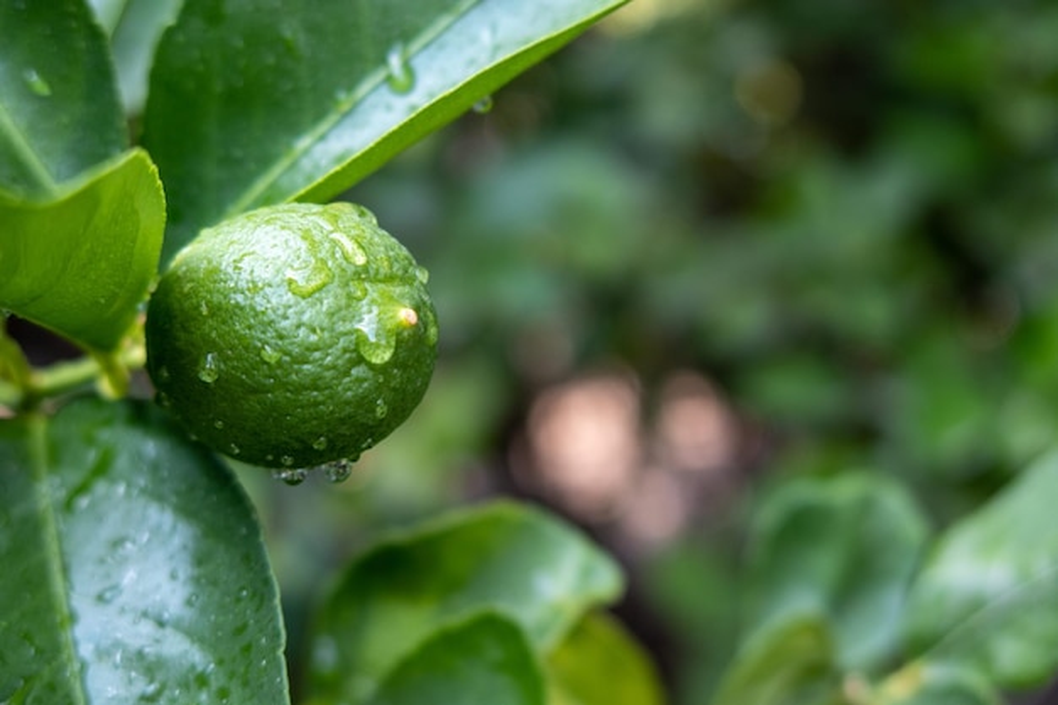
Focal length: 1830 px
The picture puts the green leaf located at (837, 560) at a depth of 38.2 cm.
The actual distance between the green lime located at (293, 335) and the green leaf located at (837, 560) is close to 17.3 cm.
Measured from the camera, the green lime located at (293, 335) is 24.5 cm away.
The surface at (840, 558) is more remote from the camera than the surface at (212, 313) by 13.4 cm.
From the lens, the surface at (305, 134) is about 27.6 cm away.
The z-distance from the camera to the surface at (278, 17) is 27.4 cm.
